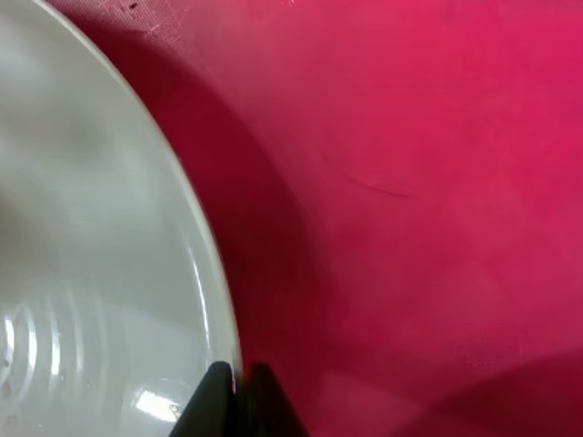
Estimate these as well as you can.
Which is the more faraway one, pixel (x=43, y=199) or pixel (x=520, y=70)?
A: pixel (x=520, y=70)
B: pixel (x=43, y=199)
B

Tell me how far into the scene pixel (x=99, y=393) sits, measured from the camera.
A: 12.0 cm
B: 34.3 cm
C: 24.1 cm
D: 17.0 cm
A

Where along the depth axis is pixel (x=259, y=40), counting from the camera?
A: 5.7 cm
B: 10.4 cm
B

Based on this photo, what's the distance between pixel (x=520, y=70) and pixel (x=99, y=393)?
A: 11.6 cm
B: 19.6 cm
A

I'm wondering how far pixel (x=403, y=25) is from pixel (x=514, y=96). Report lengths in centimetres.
2.5 cm

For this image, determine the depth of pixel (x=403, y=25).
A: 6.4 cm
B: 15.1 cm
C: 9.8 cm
C

